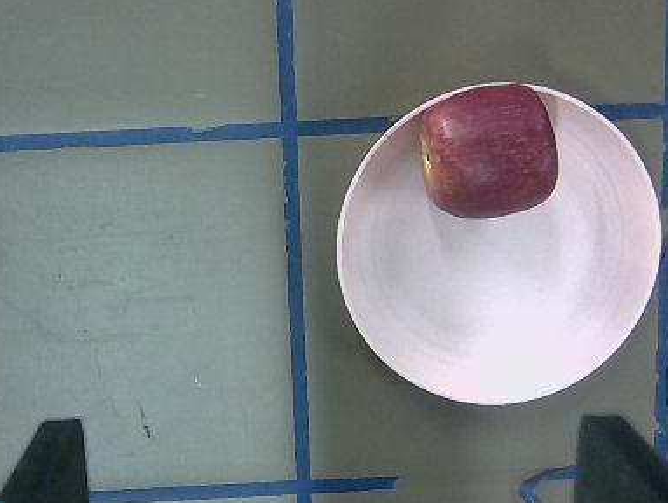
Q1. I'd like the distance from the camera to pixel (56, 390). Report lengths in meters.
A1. 0.524

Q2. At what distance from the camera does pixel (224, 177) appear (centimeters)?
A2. 51.1

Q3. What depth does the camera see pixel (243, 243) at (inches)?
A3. 20.4

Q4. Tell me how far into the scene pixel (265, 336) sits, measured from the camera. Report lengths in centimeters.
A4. 53.0

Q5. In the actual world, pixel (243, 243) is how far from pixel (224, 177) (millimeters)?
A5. 44

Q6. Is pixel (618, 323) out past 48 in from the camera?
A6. nope

